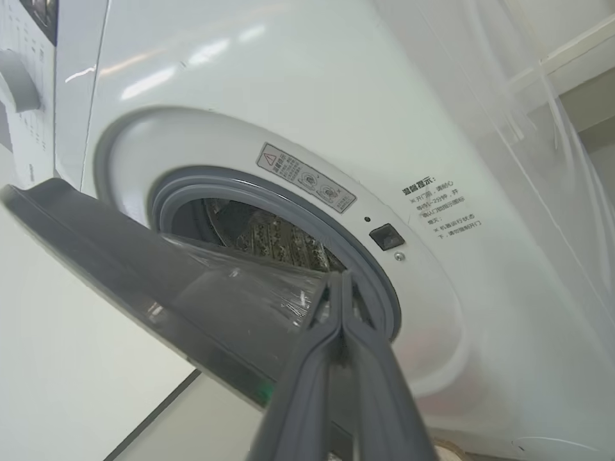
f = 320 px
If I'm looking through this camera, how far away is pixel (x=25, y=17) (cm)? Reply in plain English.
The estimated depth of pixel (x=25, y=17) from the camera is 23.9 centimetres.
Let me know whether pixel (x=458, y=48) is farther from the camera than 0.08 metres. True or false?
true
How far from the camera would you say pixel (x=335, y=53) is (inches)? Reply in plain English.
Looking through the camera, pixel (x=335, y=53) is about 5.8 inches away.
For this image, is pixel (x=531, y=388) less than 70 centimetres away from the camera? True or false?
true
